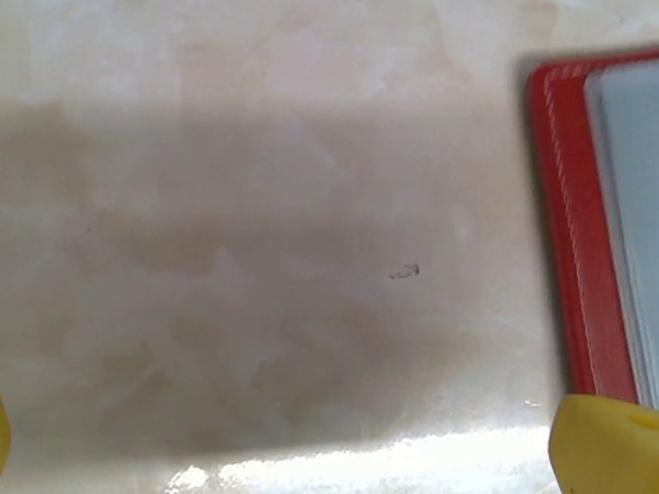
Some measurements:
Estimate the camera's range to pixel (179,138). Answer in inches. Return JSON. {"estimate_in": 4.8}
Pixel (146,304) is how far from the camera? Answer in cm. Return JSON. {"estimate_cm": 12.2}
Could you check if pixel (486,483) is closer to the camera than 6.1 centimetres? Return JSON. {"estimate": false}
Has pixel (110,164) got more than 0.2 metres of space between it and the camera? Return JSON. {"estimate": false}
